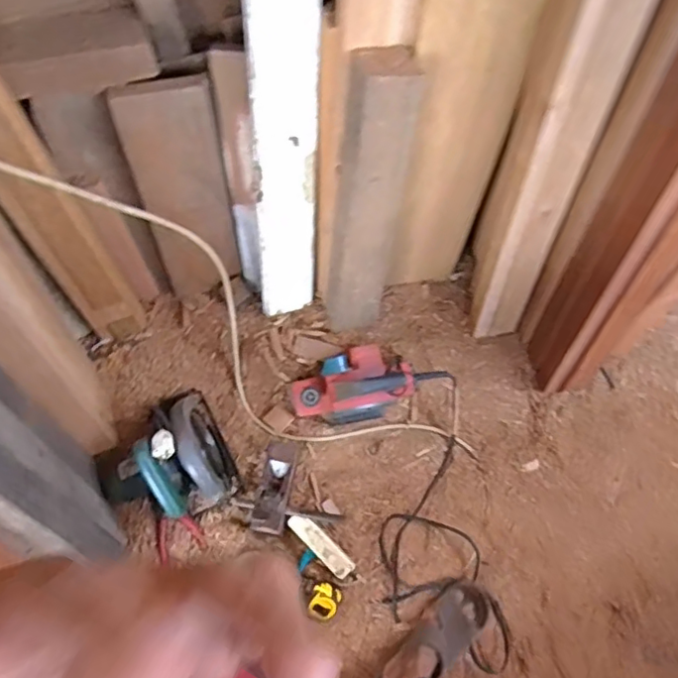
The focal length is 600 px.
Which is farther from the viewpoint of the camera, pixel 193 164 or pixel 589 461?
pixel 589 461

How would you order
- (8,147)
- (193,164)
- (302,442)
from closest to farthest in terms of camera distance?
1. (8,147)
2. (193,164)
3. (302,442)

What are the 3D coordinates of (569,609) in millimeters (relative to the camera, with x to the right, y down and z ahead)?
(464, 544, 1202)

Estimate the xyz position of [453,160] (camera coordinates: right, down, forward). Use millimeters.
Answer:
(202, -316, 1060)

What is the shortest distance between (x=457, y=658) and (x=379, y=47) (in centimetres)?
109.1

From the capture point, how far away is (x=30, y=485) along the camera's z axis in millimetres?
865

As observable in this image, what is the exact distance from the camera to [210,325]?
1.312 meters

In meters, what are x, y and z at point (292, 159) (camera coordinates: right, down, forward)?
(-0.081, -0.314, 1.051)

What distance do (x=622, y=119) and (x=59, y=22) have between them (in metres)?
0.902

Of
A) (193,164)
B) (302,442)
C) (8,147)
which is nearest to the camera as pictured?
(8,147)

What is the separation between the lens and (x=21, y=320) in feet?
3.376

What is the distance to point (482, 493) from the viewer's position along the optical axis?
4.033ft

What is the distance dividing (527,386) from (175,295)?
2.614 ft

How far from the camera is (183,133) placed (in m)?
1.080

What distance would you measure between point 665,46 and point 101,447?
3.647ft

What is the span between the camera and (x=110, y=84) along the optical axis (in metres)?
0.983

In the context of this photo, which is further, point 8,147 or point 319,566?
point 319,566

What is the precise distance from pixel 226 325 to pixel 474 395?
1.841 ft

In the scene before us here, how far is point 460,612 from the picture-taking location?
115.5 centimetres

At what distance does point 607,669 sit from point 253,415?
869 mm

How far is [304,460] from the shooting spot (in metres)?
1.241

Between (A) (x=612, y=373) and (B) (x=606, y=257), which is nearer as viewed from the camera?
(B) (x=606, y=257)

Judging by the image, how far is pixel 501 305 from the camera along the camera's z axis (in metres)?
1.227
